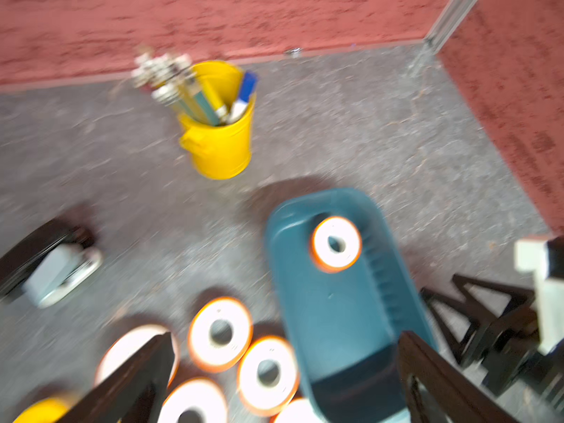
Tell me the distance between the camera and the yellow pen bucket seen at (220, 146). Give it in centimetres. Return JSON.
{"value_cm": 29.3}
Say the depth of the surface at (312, 250). Give it in centimetres. Return JSON.
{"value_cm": 33.8}
What's the distance to the surface at (140, 188) from the camera position? Give it in centimetres. Return JSON.
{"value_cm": 34.4}
What depth would a depth sensor at the camera report for the surface at (157, 289)? Give it in centimetres. Return JSON.
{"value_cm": 30.6}
distance camera the surface at (538, 63)
Give it in centimetres. Return JSON.
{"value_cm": 45.5}
For the surface at (369, 187) and the surface at (279, 274), how much farther from the camera is the first? Give it in centimetres. Return JSON.
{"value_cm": 7.9}
